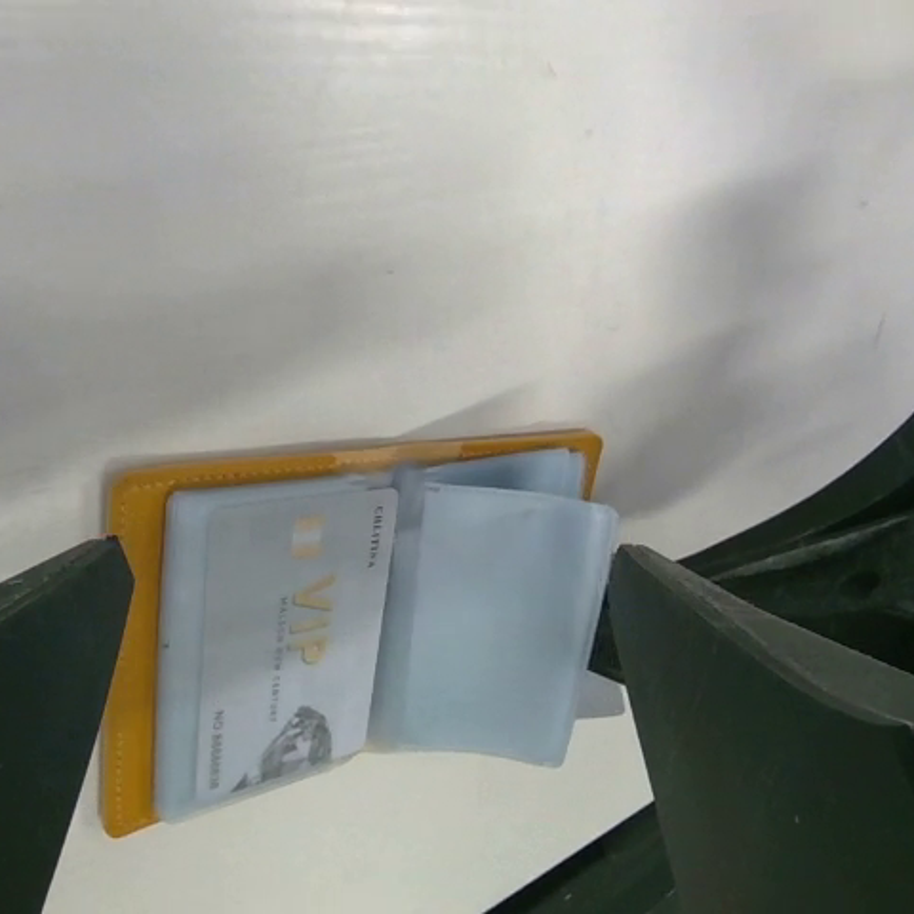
Prompt: Is the robot's tool lined up with the pale credit card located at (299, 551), allowing 0.04 m of error? (Y/N)
Response: N

Prompt: how far till the fingertips are even with the pale credit card
[m] Digits only.
Response: 0.039

